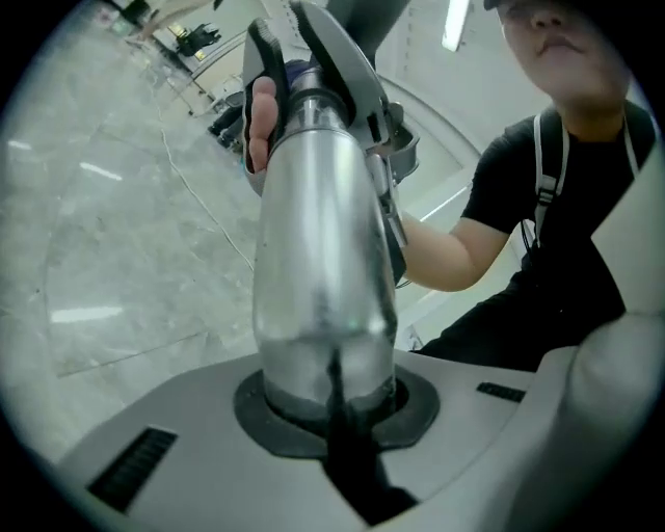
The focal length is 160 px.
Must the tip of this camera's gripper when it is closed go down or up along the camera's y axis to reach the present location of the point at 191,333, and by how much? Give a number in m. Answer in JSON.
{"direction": "down", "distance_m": 0.127}

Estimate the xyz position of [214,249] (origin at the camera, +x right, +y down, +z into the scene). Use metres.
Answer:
(-0.484, -0.059, 0.565)

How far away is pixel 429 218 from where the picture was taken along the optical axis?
197.9cm

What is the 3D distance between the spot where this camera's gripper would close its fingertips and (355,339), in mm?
48

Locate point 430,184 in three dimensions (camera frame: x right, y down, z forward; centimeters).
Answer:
(144.5, -116.2, 192.9)

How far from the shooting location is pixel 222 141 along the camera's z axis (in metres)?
1.343

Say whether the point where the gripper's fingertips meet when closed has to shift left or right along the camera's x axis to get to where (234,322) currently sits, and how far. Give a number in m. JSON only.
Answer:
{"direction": "left", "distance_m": 0.335}

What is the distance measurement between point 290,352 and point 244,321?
556 mm

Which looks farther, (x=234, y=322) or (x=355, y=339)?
(x=234, y=322)

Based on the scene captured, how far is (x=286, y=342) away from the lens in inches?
2.64

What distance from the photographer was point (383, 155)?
4.33 inches

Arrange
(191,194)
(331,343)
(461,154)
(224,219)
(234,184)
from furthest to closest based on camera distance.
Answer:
1. (461,154)
2. (234,184)
3. (224,219)
4. (191,194)
5. (331,343)

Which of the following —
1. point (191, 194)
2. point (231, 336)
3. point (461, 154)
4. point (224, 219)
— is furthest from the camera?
point (461, 154)

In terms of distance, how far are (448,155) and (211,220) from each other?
10.030 feet

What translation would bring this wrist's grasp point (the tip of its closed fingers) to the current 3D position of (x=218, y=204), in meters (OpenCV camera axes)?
(-0.655, -0.398, 0.651)

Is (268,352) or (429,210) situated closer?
(268,352)

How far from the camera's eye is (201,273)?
0.445 meters

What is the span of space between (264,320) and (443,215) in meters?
2.591

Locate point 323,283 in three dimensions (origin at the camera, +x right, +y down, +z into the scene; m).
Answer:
(-0.003, 0.008, 0.068)

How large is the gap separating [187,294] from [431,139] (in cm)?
319.7

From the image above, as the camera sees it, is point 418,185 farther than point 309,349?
Yes

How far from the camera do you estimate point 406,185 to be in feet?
6.501

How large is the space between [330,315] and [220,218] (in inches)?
35.75

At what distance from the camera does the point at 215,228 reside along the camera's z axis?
2.093 feet

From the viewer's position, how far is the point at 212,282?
0.474 m

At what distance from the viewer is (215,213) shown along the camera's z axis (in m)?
0.692

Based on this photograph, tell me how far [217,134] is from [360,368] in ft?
7.941
